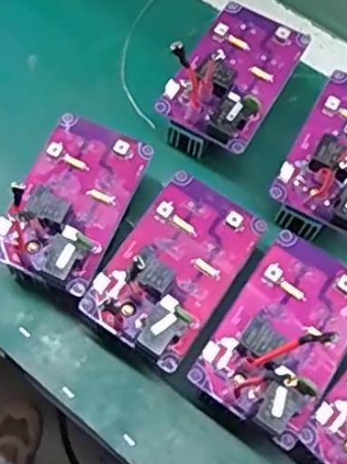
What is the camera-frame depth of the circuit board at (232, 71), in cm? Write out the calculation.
Edges: (257, 12), (178, 149)
Actual size across the view ≈ 14.1 cm
Size in pixels = √((257 - 178)² + (149 - 12)²) = 158 px
Focal length ≈ 640 px
Depth = focal length · actual size / size in pixels = 640 · 14.1 / 158 = 57.1 cm
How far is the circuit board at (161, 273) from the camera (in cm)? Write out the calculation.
Edges: (221, 195), (124, 344)
Actual size across the view ≈ 13.4 cm
Size in pixels = √((221 - 124)² + (344 - 195)²) = 178 px
Depth = focal length · actual size / size in pixels = 640 · 13.4 / 178 = 48.2 cm
